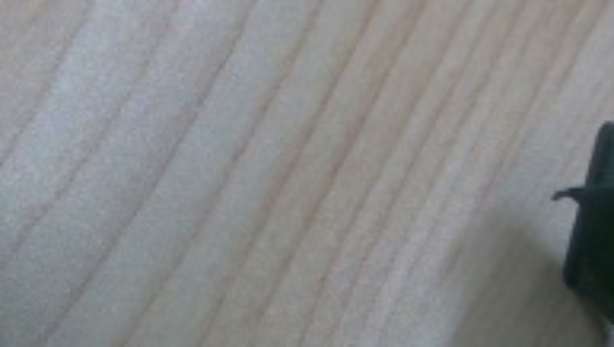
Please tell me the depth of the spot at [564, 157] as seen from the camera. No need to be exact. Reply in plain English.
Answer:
The estimated depth of the spot at [564, 157] from the camera is 11 centimetres.
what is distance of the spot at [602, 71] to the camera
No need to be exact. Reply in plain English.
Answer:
The picture puts the spot at [602, 71] at a depth of 12 centimetres.
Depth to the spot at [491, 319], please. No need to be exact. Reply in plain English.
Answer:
Measured from the camera, the spot at [491, 319] is 10 centimetres away.
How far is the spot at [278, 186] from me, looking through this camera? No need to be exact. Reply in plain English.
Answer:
The range from the camera to the spot at [278, 186] is 10 centimetres.
